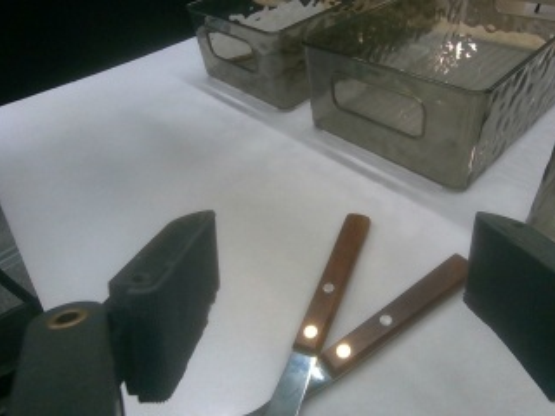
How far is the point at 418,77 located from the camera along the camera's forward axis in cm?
22.3

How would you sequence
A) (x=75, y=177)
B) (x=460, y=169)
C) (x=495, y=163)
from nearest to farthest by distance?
(x=460, y=169) < (x=495, y=163) < (x=75, y=177)

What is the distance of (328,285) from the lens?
0.20 m

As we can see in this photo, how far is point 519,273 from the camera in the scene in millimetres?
76

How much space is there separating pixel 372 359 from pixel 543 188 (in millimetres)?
133

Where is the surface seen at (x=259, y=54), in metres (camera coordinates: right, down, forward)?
(-0.016, -0.141, 0.348)

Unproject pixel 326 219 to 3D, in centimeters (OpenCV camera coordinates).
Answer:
(3.4, 0.8, 25.7)

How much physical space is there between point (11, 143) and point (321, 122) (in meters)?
0.32

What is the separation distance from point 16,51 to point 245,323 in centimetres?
119.7

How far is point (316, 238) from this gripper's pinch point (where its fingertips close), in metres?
0.14

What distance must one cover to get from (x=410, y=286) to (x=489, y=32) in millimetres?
365

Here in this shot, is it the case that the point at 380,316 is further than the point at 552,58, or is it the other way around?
the point at 552,58

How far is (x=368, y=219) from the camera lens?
0.24 metres

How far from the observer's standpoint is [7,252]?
3.918 feet

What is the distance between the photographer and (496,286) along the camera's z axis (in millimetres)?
83

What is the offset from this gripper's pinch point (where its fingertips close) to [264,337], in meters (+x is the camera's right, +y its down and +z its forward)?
(-0.025, 0.062, 0.091)

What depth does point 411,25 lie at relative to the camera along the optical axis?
14.81 inches

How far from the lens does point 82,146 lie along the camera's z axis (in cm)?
38.0

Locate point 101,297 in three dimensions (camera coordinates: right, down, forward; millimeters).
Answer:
(-108, 55, 241)

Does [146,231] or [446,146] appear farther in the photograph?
[146,231]

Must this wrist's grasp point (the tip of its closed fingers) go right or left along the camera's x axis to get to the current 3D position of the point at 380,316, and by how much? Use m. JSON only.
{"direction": "right", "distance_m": 0.034}

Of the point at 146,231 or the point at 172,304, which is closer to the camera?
the point at 172,304

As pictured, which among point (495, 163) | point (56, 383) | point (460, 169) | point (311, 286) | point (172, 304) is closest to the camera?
point (56, 383)

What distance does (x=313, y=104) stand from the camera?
0.33 m

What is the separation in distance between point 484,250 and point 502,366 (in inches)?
4.64

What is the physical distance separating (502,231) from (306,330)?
12.6 centimetres

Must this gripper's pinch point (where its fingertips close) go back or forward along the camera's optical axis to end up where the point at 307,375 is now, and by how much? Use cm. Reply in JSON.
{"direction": "forward", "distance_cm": 6.4}
